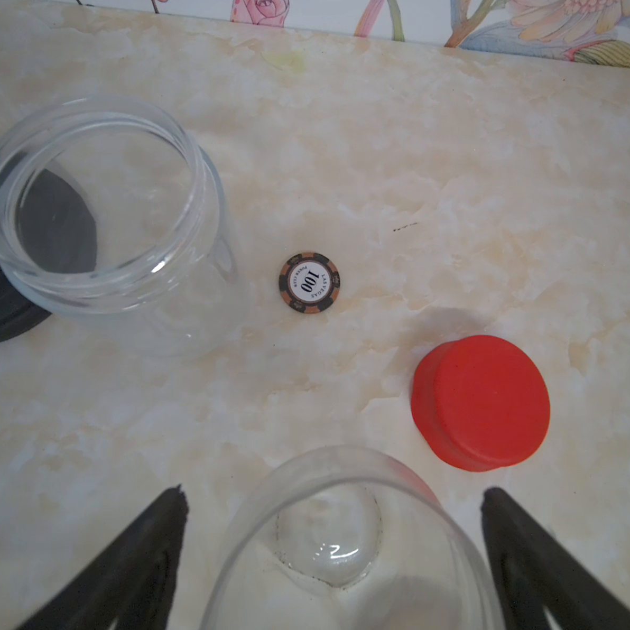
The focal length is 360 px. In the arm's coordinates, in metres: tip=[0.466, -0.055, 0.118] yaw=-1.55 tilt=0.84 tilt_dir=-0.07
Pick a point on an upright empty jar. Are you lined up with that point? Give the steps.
Upright empty jar: pixel (345, 555)
Where the gripper would land if lowered vertically: (316, 484)
Offset right in the picture ≈ 0.015 m
Offset up in the picture ≈ -0.031 m
Picture right, in the arm's axes = (cos(yaw), sin(yaw)) = (cos(-1.55), sin(-1.55)) = (0.021, -1.000)
Picture up, in the arm's axes = (-sin(yaw), cos(yaw)) = (1.000, 0.021)
Move = offset right × picture right + offset up × picture up = 0.015 × (0.021, -1.000) + (-0.031) × (1.000, 0.021) = (-0.031, -0.016) m
New position = tip + move = (0.466, -0.055) + (-0.031, -0.016) = (0.435, -0.071) m
Length of the move = √((-0.031)² + (-0.016)²) = 0.035 m
Lined up (within 0.02 m)? 0.035 ≥ 0.02, so no
